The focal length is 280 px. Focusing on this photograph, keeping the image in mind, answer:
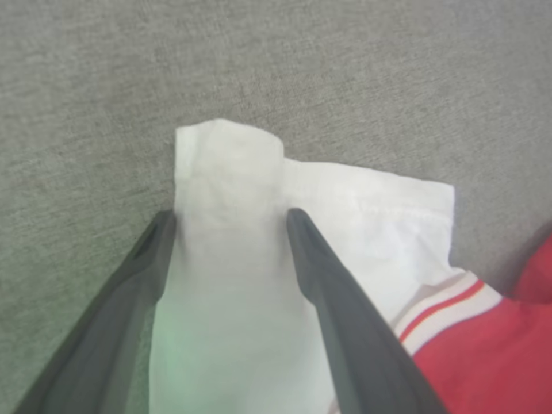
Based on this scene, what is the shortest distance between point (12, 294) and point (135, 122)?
7.5cm

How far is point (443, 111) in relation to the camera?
0.497ft

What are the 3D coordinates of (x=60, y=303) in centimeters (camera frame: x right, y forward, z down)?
(-7.7, 9.3, 3.5)

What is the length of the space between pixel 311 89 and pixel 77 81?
9.5 cm

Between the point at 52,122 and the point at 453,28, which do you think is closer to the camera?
the point at 52,122

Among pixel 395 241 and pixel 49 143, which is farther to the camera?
pixel 395 241

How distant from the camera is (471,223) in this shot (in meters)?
0.16

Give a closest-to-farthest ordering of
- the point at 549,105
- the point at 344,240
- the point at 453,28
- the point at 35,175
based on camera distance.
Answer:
1. the point at 35,175
2. the point at 344,240
3. the point at 453,28
4. the point at 549,105

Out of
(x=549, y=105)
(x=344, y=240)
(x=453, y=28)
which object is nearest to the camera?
(x=344, y=240)

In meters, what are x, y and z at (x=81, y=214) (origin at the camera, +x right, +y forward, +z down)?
(-0.071, 0.095, 0.003)

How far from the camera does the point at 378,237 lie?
134mm

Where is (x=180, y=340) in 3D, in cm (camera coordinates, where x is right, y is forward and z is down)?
(-3.7, 10.8, 5.2)

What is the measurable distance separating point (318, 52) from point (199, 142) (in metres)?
0.07

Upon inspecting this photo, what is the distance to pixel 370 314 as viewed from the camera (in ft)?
0.23

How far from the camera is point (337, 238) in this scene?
12.9 cm

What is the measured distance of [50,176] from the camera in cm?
9.2

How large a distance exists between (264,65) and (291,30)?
2.2 cm

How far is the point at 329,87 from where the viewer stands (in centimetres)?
12.9

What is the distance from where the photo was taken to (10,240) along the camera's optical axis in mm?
88

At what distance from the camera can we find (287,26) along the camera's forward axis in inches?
4.88

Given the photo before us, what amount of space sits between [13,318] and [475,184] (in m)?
0.22

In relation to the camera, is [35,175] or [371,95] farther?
[371,95]

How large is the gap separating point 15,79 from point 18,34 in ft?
0.06
